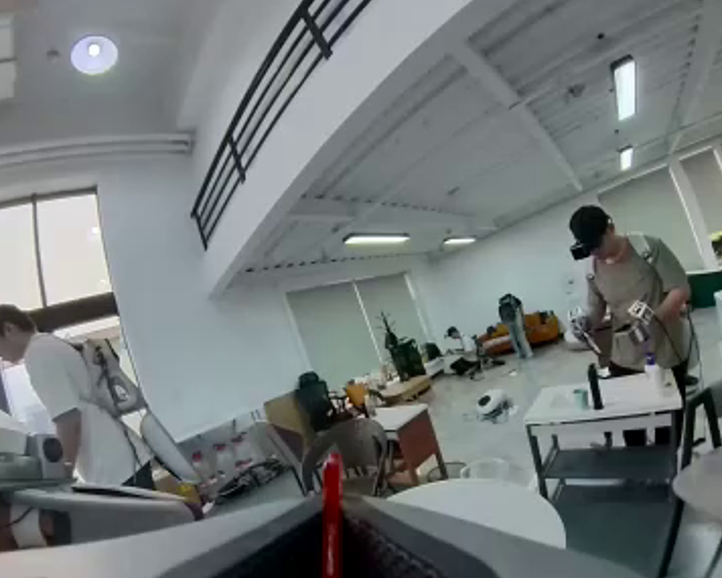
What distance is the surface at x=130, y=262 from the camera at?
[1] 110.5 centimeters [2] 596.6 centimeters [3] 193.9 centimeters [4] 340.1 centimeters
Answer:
[4]
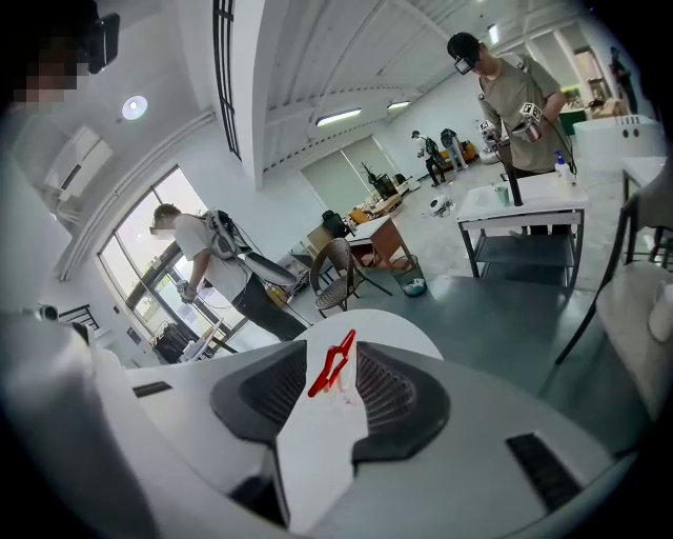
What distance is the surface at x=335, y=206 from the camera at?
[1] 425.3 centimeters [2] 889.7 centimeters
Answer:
[1]
